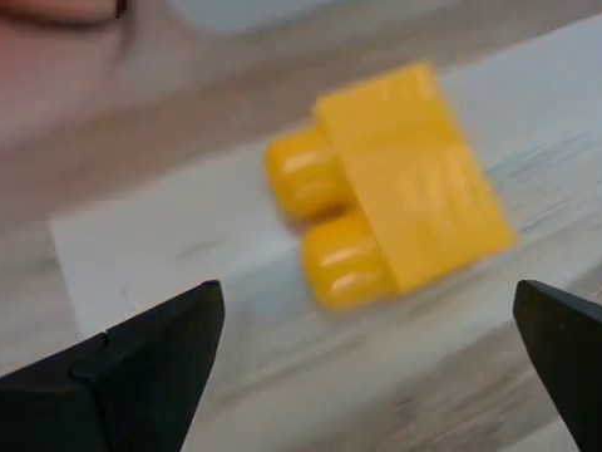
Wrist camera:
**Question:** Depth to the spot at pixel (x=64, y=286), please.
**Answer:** 147 millimeters

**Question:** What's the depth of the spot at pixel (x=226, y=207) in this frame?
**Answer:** 153 millimeters

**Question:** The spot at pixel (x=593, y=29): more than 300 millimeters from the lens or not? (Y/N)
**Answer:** N

